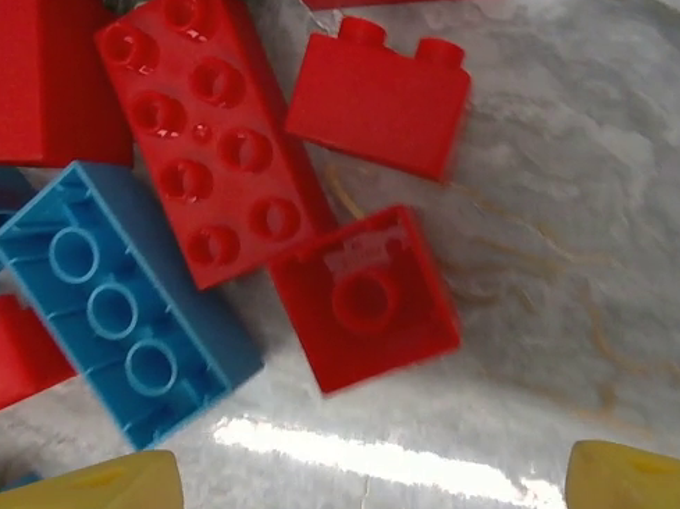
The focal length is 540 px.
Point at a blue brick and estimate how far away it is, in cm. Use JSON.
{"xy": [160, 348], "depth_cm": 12.5}
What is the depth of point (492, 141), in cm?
12.6
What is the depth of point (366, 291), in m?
0.116
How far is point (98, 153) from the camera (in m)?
0.131
